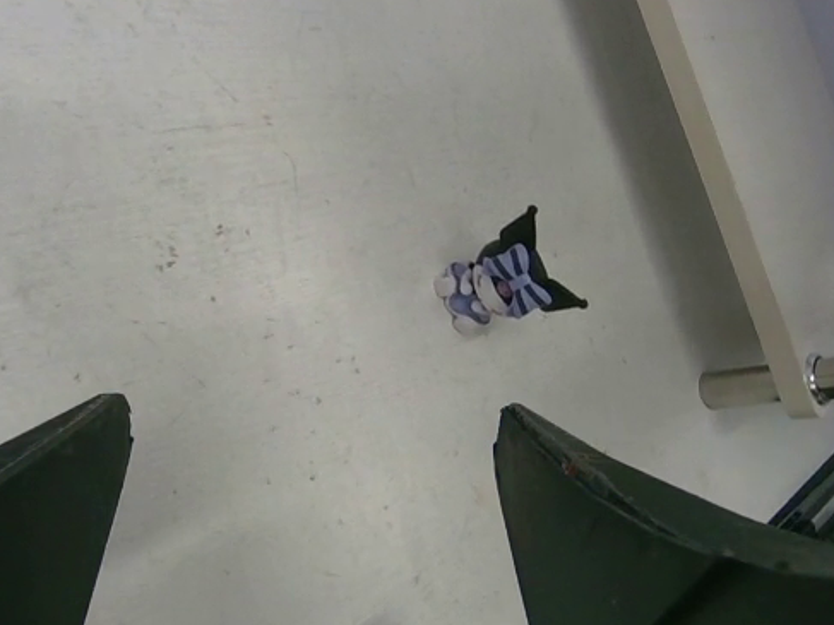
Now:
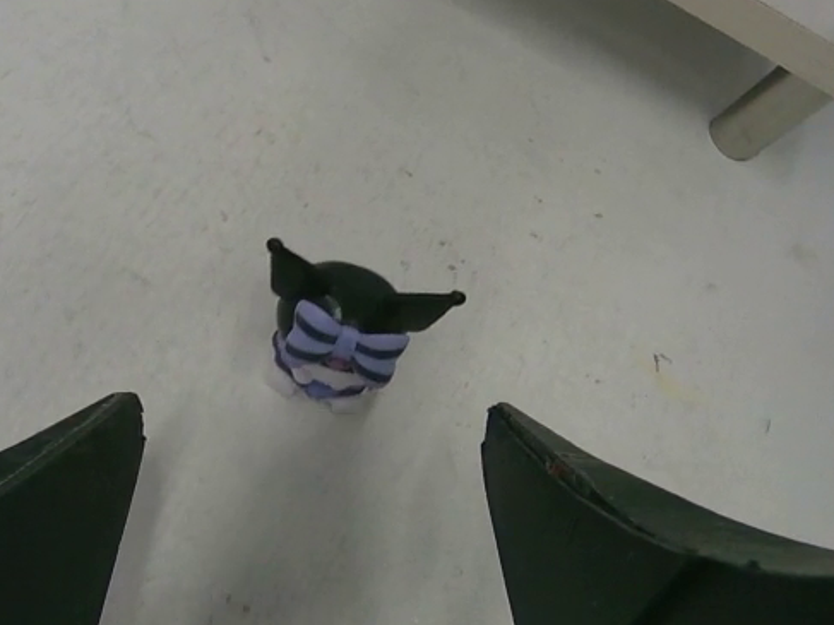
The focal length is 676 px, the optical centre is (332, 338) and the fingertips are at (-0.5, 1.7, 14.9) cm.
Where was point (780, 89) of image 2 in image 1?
[755, 378]
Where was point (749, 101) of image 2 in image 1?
[733, 375]
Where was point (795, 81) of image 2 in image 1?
[768, 378]
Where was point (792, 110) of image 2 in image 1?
[754, 394]
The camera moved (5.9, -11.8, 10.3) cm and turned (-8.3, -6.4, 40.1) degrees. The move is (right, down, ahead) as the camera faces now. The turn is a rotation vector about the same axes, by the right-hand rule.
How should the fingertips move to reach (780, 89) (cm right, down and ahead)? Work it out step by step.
Same point in image 1: (755, 378)
Lens distortion: small
Without the rotation = (755, 378) rotated by (8.3, 6.4, -40.1) degrees = (760, -55)
Parallax in y = -55 − 89 = -144 px
Pixels from centre = -55 − 338 = -393 px
Depth = (focal length × move down − pixels from centre × move ahead) / parallax = (676 × (-11.8) − (-393) × 10.3) / (-144) = (-7976.8 − (-4047.9)) / (-144) = -3928.9 / (-144) = 27.3 cm
Right of the camera ≈ 18.4 cm
Down from the camera ≈ -10.2 cm
From the fingertips = (right, down, depth) − fingertips = (18.4, -10.2, 27.3) − (-0.5, 1.7, 14.9) = (18.9, -11.9, 12.4) cm
Would the fingertips close on that exact spot? no
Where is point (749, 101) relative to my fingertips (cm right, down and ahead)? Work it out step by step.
Same point in image 1: (733, 375)
Lens distortion: small
Without the rotation = (733, 375) rotated by (8.3, 6.4, -40.1) degrees = (738, -41)
Parallax in y = -41 − 101 = -142 px
Pixels from centre = -41 − 338 = -379 px
Depth = (focal length × move down − pixels from centre × move ahead) / parallax = (676 × (-11.8) − (-379) × 10.3) / (-142) = (-7976.8 − (-3903.7)) / (-142) = -4073.1 / (-142) = 28.7 cm
Right of the camera ≈ 18.0 cm
Down from the camera ≈ -10.2 cm
From the fingertips = (right, down, depth) − fingertips = (18.0, -10.2, 28.7) − (-0.5, 1.7, 14.9) = (18.5, -11.9, 13.8) cm
Would the fingertips close on that exact spot? no
